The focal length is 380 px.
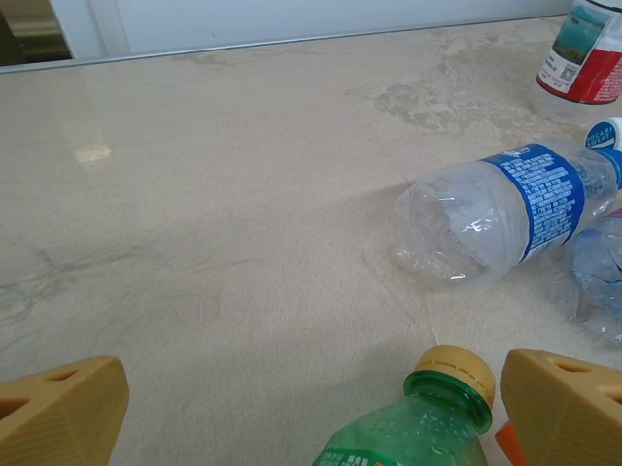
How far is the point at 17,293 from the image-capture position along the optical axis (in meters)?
0.190

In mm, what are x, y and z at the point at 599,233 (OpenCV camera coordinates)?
(143, 1, 183)

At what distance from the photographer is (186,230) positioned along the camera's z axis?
22.2 cm

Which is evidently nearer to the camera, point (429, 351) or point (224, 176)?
point (429, 351)

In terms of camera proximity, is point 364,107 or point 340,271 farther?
point 364,107

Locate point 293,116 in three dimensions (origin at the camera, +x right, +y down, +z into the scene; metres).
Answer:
(-0.011, -0.094, 0.310)

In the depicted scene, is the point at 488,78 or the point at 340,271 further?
the point at 488,78

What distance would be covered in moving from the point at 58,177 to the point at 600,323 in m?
0.325

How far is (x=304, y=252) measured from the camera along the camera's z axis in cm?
21.5

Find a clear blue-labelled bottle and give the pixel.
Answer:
(505, 210)

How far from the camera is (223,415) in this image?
6.13 inches

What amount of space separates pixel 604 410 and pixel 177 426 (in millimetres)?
144

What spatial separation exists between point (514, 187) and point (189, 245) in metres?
0.172

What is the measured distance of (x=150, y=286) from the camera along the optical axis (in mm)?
196

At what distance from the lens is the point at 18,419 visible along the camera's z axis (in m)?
0.063

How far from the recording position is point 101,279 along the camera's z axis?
197 mm

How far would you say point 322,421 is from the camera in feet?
0.510

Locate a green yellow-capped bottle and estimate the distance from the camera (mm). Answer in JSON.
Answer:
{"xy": [428, 422], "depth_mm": 121}

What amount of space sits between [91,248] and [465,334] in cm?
20.4
